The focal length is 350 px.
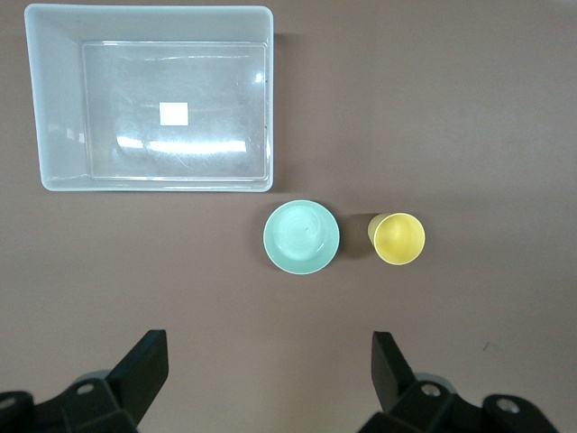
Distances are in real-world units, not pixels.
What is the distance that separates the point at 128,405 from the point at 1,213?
0.633 m

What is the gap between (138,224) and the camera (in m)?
0.584

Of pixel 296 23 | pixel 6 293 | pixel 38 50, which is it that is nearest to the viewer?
pixel 38 50

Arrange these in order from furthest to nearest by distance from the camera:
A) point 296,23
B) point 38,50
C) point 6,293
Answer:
point 6,293 → point 296,23 → point 38,50

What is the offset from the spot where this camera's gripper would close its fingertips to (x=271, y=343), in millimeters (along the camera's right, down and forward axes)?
(-24, 155, 454)

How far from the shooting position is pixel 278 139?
0.569 m

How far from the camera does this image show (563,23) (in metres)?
0.547

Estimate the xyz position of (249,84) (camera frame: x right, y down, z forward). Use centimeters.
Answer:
(-6.7, -21.6, 55.5)

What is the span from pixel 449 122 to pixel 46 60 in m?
0.605

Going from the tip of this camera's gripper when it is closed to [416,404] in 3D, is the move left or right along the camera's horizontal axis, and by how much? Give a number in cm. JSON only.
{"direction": "right", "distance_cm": 4.6}

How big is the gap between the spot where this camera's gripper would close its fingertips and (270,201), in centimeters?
43.0

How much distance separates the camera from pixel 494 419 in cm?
9.1

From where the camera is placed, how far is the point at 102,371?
24.49 inches

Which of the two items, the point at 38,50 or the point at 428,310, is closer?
the point at 38,50

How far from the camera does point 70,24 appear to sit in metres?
0.487

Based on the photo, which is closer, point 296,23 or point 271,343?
point 296,23

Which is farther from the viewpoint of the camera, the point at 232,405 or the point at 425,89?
the point at 232,405

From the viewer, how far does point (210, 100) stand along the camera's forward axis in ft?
1.829

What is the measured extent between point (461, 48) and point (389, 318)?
1.515 ft

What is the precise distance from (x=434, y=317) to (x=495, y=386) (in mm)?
183

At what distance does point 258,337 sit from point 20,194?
0.466m

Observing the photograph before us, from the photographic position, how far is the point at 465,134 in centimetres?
57.0

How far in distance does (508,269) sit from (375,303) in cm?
24.0

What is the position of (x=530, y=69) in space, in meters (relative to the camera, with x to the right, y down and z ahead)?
(0.384, -0.242, 0.556)

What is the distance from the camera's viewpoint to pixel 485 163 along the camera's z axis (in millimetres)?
577

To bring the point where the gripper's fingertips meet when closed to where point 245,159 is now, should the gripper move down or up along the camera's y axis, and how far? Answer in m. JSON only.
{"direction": "up", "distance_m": 0.162}

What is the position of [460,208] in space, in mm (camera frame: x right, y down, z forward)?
(285, -19, 588)
